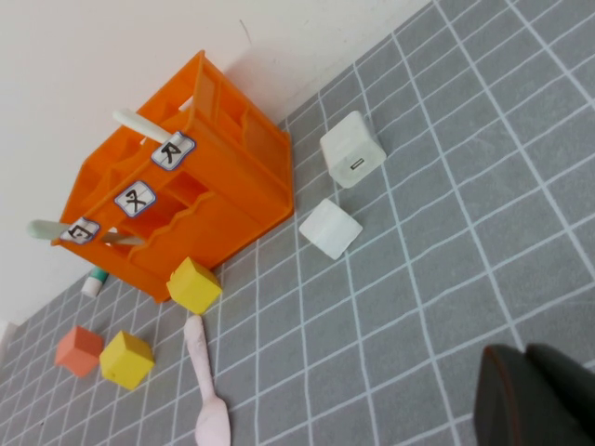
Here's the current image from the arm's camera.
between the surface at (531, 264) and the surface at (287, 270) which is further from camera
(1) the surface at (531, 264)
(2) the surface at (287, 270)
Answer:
2
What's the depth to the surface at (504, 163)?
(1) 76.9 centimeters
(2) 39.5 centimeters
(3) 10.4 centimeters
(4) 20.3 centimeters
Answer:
2
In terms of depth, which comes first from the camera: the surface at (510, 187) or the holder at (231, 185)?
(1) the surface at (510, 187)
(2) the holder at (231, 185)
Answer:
1
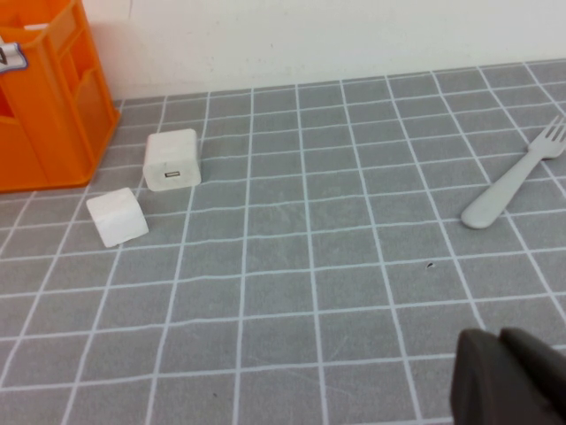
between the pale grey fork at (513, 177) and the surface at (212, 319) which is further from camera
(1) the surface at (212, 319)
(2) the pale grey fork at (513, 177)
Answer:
2
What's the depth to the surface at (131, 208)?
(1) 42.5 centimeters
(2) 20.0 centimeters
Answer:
1
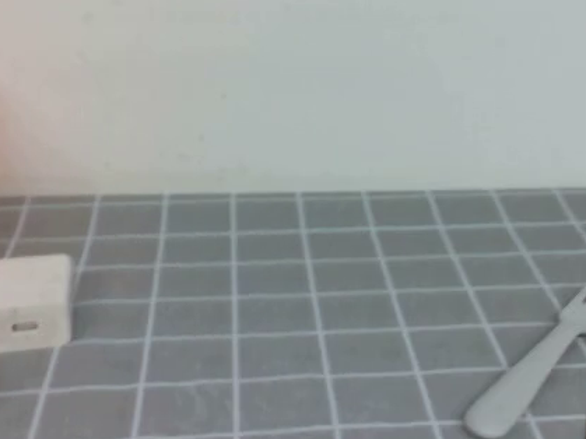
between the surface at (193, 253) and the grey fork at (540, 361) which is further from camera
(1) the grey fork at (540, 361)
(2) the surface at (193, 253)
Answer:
2
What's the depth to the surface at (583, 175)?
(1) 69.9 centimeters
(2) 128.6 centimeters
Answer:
1
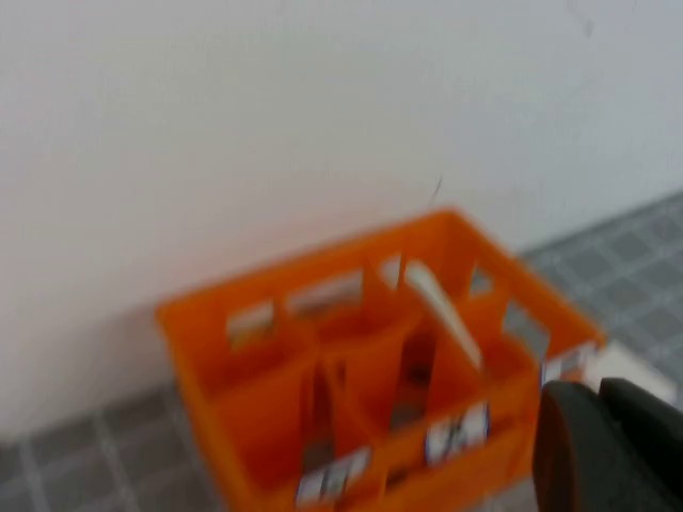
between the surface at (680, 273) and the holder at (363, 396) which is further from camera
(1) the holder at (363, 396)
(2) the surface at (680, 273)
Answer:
2
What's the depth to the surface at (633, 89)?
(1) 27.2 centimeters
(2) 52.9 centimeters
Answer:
2
